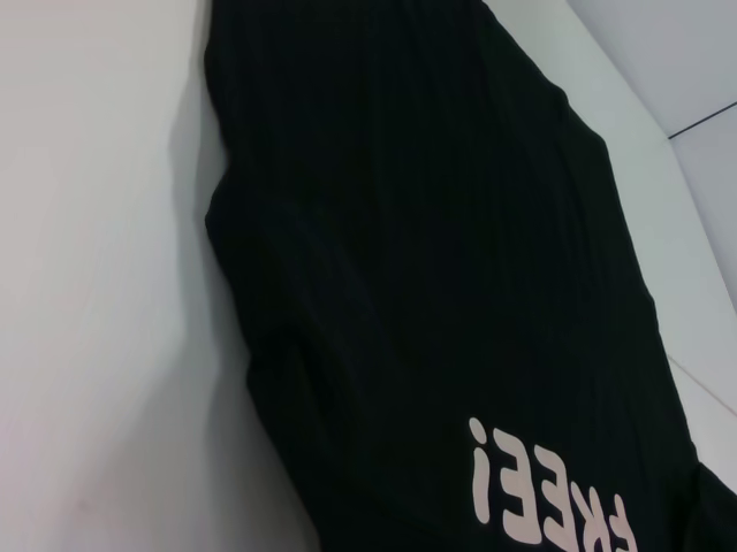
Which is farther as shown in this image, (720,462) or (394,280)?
(720,462)

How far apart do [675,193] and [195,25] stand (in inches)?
35.92

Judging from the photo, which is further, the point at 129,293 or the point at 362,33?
the point at 362,33

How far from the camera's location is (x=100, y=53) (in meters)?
0.257

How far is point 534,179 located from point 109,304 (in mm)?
419

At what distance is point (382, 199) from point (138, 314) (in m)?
0.169

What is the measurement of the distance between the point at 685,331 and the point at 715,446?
13.9 cm

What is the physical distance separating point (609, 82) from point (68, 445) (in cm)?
98.4

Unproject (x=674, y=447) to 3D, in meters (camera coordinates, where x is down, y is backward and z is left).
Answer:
(0.132, -0.557, -0.247)

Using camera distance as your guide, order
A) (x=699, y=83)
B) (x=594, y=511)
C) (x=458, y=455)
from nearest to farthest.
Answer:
(x=458, y=455) → (x=594, y=511) → (x=699, y=83)

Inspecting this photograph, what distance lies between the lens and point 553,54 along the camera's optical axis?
2.668ft

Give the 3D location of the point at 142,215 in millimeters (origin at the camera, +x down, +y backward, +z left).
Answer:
(-22, -240, 74)

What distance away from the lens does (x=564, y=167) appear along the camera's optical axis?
64.3 centimetres

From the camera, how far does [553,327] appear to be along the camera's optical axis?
1.549ft

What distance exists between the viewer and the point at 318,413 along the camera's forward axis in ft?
0.816

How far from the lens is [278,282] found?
0.823ft

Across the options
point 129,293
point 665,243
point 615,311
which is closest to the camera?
point 129,293

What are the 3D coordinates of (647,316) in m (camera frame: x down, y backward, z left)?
(0.033, -0.651, -0.264)

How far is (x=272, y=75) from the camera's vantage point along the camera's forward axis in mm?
329

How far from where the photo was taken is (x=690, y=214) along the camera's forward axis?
107.7cm

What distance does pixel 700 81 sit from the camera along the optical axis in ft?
3.671

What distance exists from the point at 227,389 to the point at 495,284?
23.4cm

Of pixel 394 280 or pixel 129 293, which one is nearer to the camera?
pixel 129 293
